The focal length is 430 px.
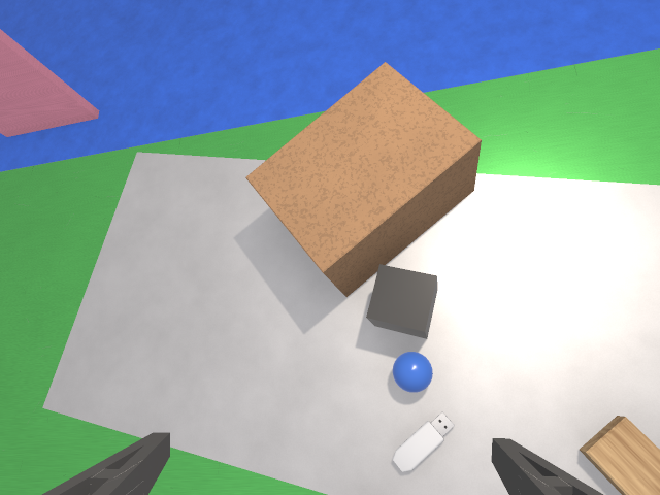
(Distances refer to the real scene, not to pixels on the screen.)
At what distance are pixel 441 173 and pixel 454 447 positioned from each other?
19.4cm

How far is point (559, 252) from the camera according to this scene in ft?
1.08

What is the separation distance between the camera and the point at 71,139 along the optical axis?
156.3cm

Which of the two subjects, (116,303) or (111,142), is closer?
(116,303)

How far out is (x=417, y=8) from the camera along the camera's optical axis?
1365 mm

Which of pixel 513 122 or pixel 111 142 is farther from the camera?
pixel 111 142

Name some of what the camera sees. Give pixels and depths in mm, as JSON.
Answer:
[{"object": "block", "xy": [403, 301], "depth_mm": 305}, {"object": "plug", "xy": [422, 442], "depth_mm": 304}, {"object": "ball", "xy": [413, 371], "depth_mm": 300}, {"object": "box", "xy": [369, 176], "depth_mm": 301}]

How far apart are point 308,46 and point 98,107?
820mm

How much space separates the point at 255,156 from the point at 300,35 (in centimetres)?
119.9

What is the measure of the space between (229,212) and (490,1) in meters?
1.29

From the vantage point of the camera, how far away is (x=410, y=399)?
322 millimetres

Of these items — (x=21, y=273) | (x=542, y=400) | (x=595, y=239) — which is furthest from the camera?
(x=21, y=273)

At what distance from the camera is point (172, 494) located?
0.34 meters

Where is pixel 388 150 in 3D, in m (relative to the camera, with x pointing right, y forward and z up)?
(0.042, 0.304, 0.070)

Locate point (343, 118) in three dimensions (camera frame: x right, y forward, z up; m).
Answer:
(0.011, 0.322, 0.098)

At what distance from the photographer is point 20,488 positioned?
37.7 cm

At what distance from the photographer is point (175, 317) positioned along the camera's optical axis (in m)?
0.39

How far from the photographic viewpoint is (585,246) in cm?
32.6
